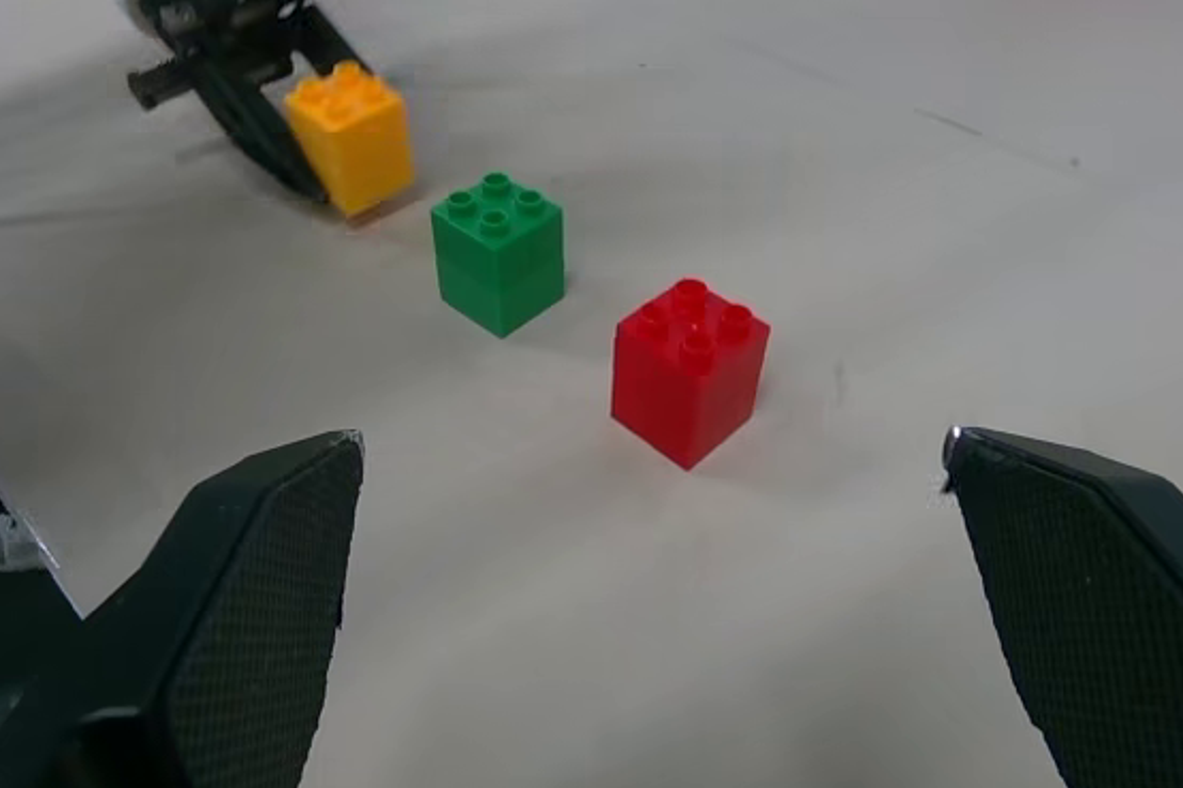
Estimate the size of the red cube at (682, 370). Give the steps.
True size: about 4.5 cm
Opposite edges: (637, 433), (733, 303)
Apparent size = sqrt((733 - 637)^2 + (433 - 303)^2) = 162 px
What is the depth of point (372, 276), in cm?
29.3
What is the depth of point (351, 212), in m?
0.307
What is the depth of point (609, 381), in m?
0.257
